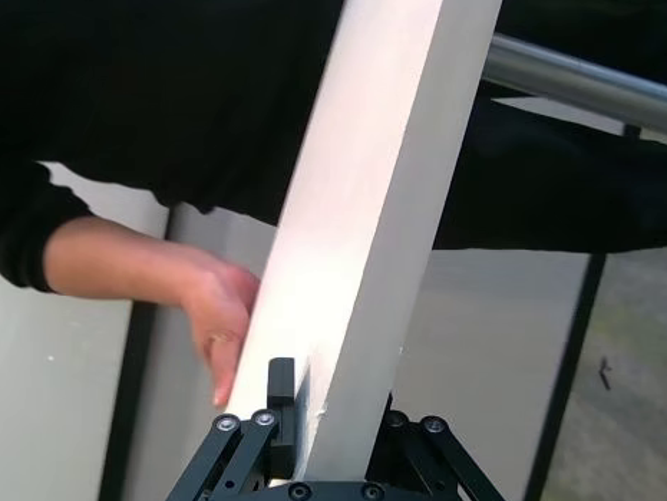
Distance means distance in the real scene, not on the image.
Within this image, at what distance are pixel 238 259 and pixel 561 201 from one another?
0.71m

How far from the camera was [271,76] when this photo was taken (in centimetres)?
56.9

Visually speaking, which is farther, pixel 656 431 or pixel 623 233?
pixel 656 431

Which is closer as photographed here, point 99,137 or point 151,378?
point 99,137

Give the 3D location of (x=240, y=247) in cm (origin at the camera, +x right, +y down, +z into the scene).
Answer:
(-20.3, -0.7, 121.0)

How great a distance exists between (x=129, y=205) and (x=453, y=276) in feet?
2.45

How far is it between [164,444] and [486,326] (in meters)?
0.80

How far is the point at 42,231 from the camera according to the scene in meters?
0.54

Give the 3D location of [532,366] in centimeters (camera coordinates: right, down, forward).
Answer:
(48.0, 28.0, 140.9)

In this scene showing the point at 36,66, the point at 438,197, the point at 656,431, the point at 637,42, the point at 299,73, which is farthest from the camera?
the point at 656,431

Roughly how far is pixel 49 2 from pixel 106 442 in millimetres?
1035

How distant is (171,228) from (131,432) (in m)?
0.47

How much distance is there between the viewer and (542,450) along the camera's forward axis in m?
1.44

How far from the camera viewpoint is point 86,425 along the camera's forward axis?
1.22 m

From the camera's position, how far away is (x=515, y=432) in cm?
143.1

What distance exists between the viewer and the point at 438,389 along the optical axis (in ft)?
4.51

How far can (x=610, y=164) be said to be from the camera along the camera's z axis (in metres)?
0.71

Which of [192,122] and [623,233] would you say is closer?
[192,122]

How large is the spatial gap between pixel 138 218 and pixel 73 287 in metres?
0.64

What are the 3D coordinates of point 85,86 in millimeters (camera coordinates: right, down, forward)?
(-238, -157, 517)

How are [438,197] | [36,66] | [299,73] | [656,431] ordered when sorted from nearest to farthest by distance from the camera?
[438,197], [36,66], [299,73], [656,431]

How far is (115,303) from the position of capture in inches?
46.77

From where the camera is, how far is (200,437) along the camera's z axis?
1.27 metres
